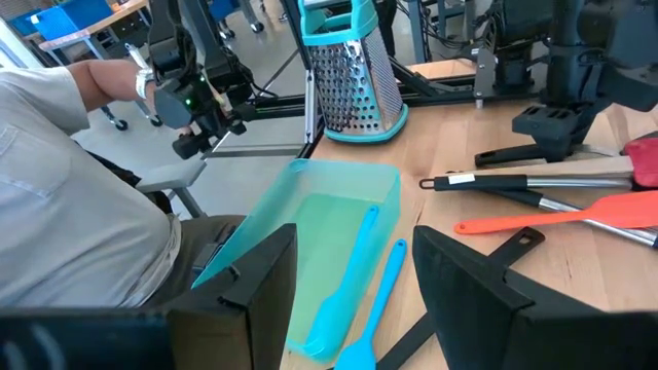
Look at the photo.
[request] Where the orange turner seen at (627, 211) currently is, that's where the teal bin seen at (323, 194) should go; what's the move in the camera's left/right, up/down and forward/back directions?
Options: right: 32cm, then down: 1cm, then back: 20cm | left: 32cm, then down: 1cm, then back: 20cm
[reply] right: 32cm, then down: 1cm, then back: 20cm
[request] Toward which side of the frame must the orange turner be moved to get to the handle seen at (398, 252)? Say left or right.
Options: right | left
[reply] left
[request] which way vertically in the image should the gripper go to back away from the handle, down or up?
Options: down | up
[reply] up
